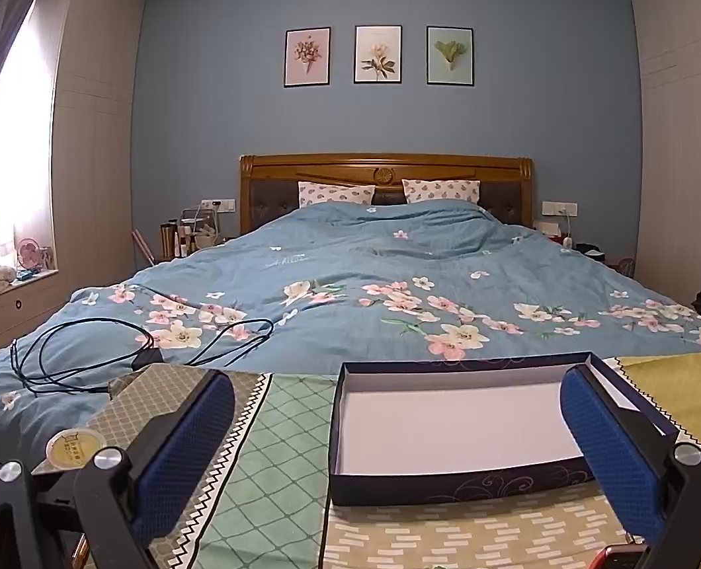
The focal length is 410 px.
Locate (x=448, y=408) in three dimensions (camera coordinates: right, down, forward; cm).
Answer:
(9.7, 12.8, 39.4)

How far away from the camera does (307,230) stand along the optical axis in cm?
190.4

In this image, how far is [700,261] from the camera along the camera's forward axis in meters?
1.624

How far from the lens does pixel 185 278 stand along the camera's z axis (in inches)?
47.84

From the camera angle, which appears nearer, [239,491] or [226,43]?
[239,491]

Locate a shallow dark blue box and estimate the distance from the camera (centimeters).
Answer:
[458, 424], 36.4 centimeters

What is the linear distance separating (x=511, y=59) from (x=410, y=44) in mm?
652

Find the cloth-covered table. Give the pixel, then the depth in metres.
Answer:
(260,491), 0.281 metres

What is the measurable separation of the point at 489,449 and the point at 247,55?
8.889 ft

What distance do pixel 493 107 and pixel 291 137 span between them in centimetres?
127.1

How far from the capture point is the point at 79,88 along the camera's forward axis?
190.3cm

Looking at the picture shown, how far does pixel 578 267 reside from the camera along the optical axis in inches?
49.83

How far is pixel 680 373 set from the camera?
0.386 m

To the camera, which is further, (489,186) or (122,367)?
(489,186)

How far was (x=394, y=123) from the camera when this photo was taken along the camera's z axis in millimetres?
2329

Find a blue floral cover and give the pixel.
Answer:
[392, 293]

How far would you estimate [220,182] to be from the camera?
254.9cm

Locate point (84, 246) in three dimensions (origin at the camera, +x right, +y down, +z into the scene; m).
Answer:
(-1.707, -0.207, 2.185)

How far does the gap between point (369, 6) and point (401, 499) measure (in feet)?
8.820

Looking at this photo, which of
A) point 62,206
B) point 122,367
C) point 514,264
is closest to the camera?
point 122,367
